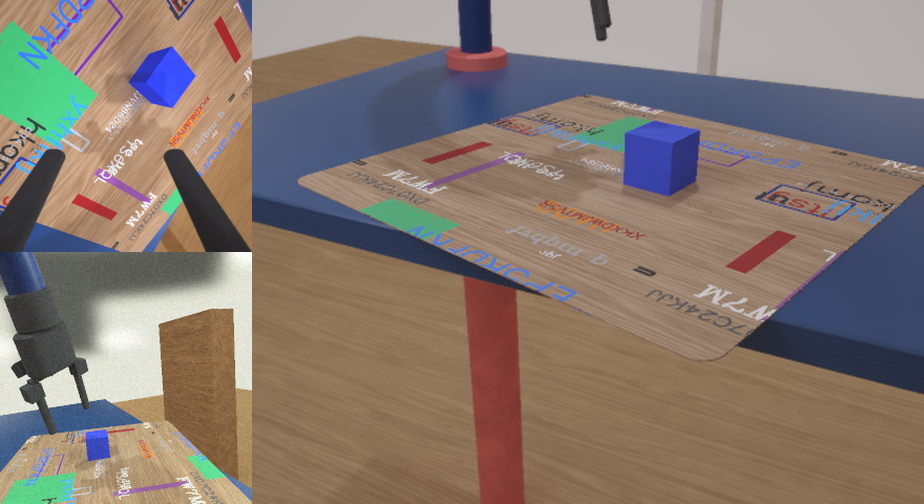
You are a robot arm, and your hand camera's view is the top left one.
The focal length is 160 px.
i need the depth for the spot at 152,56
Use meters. 0.196 m
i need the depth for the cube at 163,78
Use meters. 0.176 m
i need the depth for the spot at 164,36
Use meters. 0.215 m
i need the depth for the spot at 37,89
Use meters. 0.172 m
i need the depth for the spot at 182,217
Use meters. 1.853 m
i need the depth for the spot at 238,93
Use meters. 0.297 m
